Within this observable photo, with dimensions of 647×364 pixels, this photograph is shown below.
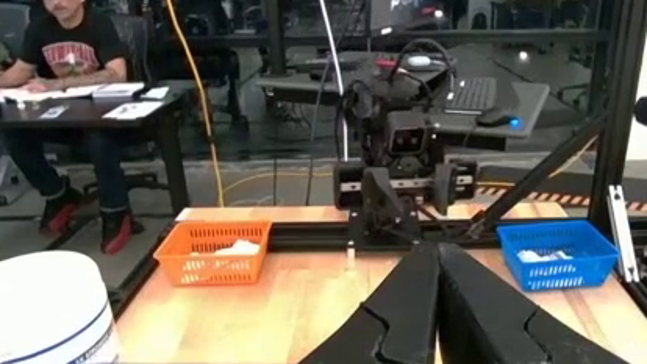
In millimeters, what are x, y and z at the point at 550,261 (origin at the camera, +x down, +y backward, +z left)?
(112, -676, -319)

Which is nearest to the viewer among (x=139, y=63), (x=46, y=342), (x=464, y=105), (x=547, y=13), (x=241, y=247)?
(x=46, y=342)

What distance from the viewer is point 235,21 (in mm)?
3307

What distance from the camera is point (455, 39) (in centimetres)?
327.3

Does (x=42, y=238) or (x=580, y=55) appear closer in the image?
(x=42, y=238)

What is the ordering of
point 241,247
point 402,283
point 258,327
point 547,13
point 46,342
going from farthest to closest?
1. point 547,13
2. point 241,247
3. point 258,327
4. point 46,342
5. point 402,283

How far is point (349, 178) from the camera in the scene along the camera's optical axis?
63.5cm

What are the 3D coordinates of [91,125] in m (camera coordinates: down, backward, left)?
(-0.206, -1.956, 0.833)

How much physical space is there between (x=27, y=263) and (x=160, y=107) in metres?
1.776

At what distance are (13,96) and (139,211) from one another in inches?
31.20

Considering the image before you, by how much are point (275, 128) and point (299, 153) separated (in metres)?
0.229

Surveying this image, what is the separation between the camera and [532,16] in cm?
316.0

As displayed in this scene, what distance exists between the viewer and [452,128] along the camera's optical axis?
122.6cm

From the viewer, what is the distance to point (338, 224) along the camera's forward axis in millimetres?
893

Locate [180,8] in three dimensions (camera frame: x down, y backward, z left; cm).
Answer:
(-109.7, -332.2, 88.8)

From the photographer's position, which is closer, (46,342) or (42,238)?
(46,342)

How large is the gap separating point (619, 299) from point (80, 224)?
8.742ft

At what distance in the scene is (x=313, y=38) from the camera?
301.0 centimetres

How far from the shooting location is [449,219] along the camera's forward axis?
2.875 feet

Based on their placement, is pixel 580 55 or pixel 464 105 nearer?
pixel 464 105

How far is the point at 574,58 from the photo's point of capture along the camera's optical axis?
3183 mm

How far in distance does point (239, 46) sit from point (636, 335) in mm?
3049

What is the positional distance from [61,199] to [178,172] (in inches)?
28.31
